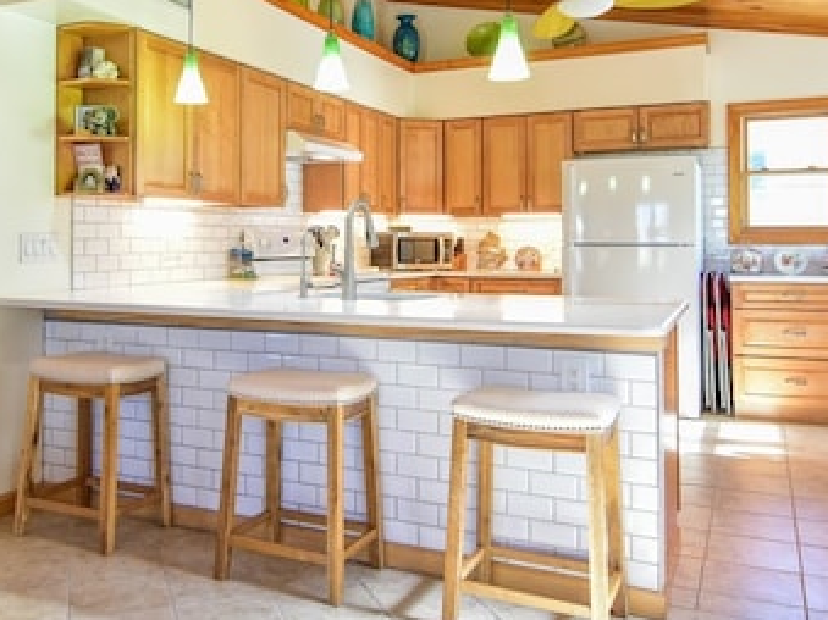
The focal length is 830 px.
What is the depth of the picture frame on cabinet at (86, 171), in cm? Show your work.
Endpoints: (87, 142), (90, 193)
Actual span: about 22.2 cm
Apparent span = sqrt((90 - 87)^2 + (193 - 142)^2) = 51 px
Distance = focal length * actual span / apparent span = 830 * 22.2 / 51 = 361.3 cm
